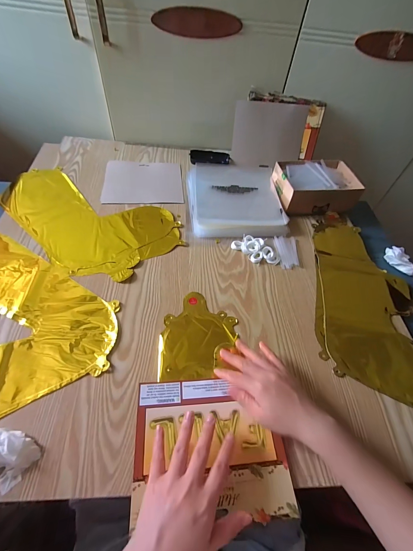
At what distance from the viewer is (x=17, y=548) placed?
1.900 feet

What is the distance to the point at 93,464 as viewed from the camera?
32.5 centimetres

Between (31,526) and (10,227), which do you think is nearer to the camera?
(10,227)

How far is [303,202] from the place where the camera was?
2.036 feet

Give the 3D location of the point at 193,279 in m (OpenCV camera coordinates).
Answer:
(-0.026, 0.008, 0.507)

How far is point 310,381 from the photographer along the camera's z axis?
16.14 inches

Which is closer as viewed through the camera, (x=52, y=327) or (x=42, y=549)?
(x=52, y=327)

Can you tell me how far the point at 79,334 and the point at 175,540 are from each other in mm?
295

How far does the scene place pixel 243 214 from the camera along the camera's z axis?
2.009 ft

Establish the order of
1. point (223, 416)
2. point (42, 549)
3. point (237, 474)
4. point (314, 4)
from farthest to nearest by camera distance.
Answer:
point (314, 4) → point (42, 549) → point (223, 416) → point (237, 474)

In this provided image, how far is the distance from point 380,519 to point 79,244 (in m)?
0.62

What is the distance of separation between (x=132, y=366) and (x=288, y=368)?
24.7 centimetres

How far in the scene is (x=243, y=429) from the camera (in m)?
0.35

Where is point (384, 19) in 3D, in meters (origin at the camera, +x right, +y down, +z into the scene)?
(0.533, -0.765, 0.775)

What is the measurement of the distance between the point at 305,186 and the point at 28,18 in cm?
107.5

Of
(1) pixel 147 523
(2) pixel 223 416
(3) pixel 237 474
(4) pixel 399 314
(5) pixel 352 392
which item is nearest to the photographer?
(1) pixel 147 523

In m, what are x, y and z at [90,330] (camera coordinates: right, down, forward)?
(-0.190, 0.090, 0.427)

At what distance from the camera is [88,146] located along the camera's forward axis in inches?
29.41

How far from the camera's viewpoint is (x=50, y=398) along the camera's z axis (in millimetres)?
368

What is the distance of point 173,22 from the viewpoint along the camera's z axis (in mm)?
578

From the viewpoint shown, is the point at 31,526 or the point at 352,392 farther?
the point at 31,526

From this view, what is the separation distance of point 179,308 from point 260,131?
0.55 m

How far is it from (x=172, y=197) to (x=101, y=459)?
539 millimetres
